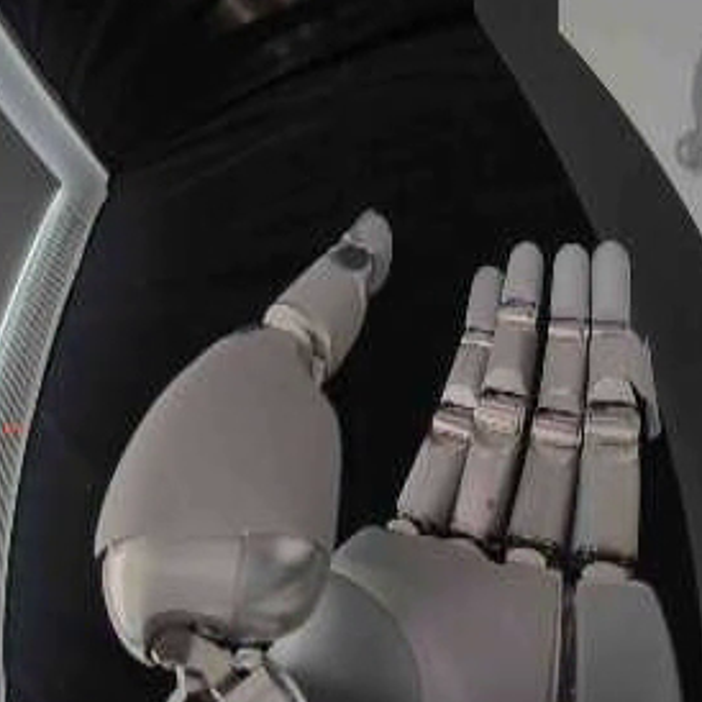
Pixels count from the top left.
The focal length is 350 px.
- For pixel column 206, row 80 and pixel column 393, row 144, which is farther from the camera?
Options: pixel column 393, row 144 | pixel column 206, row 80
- pixel column 206, row 80
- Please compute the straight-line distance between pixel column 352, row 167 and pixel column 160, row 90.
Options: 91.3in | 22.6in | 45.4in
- 45.4in
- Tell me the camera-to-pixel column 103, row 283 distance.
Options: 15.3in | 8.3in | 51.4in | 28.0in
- 51.4in
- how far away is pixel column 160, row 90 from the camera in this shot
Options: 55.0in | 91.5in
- 55.0in
